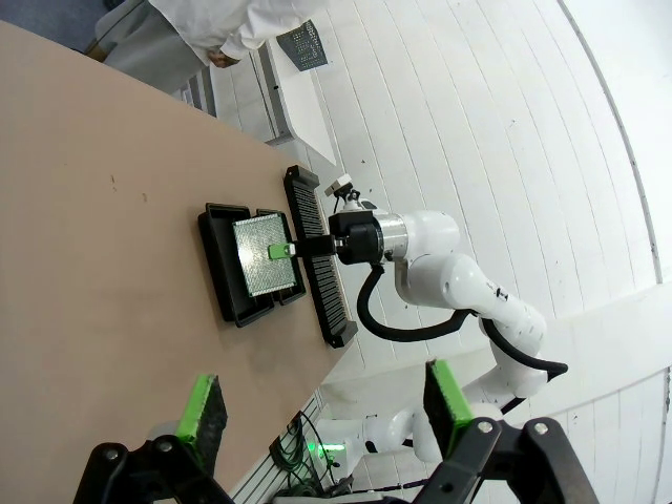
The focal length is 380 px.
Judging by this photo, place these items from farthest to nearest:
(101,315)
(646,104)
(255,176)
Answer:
(646,104)
(255,176)
(101,315)

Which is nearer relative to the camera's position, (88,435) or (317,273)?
(88,435)

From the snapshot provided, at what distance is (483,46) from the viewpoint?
1.969 meters

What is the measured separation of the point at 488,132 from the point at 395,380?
4.997 ft

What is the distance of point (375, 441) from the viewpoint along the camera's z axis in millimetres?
990

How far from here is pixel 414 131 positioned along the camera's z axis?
6.862 feet

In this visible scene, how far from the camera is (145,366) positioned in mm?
372

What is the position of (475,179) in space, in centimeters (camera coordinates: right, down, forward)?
(78.9, -43.4, 200.0)

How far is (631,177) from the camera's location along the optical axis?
1706 mm

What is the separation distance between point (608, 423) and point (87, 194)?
8.373ft

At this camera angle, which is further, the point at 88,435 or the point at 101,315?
the point at 101,315

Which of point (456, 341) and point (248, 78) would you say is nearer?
point (456, 341)

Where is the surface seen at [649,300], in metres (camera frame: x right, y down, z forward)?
(1.815, 0.255, 1.636)

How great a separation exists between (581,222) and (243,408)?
203.6 cm

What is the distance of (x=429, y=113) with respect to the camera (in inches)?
81.42

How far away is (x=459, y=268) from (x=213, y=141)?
0.485 meters

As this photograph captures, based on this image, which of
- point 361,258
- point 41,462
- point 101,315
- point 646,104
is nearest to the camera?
point 41,462

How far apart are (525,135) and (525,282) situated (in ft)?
2.754

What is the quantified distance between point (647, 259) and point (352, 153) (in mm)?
1895

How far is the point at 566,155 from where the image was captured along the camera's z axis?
1.842 meters

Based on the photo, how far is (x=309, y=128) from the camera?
1.401 metres

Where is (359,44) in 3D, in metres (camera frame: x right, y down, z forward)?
(0.161, -1.356, 2.168)

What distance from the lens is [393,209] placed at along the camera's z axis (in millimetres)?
2124
